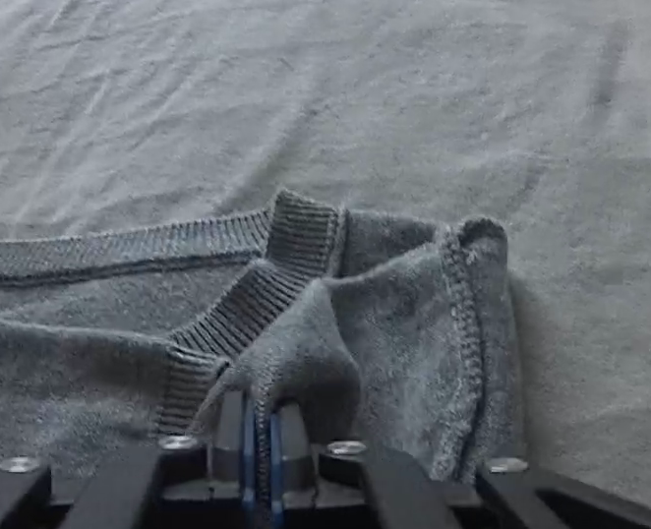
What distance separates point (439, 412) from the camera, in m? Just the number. 0.182
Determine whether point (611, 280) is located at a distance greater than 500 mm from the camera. no
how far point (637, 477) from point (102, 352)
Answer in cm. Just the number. 16.6
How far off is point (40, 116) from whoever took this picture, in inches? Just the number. 14.3
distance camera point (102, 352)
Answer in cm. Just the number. 22.3
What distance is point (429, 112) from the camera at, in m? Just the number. 0.325
